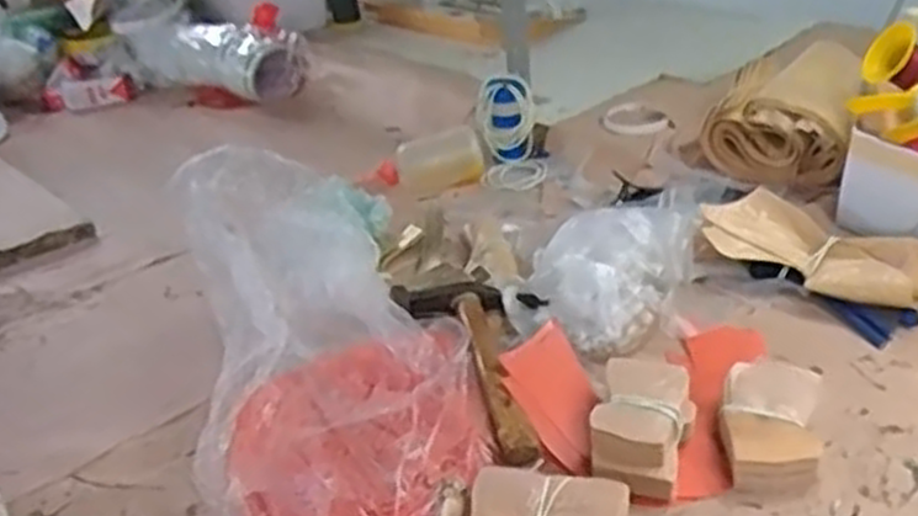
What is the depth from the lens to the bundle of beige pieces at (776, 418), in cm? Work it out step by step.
Edge pixels: (768, 358), (768, 495)
Physical size parallel to the image plane ≈ 9.8 cm
Size in the image = 495 - 358 = 137 px
Focal length ≈ 960 px
Distance from the camera = focal length * physical size / size in the image = 960 * 9.8 / 137 = 68.7 cm
